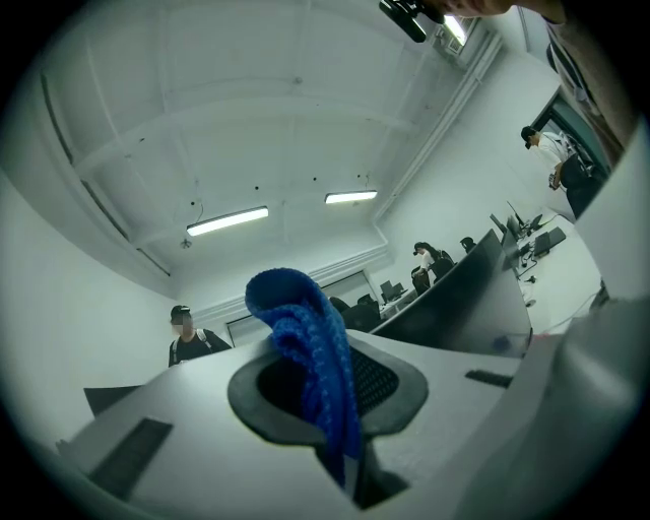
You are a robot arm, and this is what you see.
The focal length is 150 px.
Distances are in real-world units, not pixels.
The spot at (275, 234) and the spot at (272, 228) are 0.7 feet apart.
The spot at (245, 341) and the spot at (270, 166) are 10.9 feet apart.
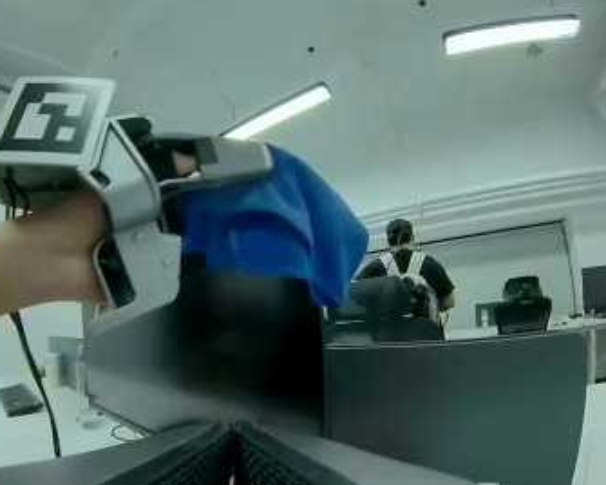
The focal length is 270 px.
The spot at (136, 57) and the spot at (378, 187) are 9.6 feet apart.
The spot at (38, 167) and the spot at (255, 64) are 9.6 feet apart.
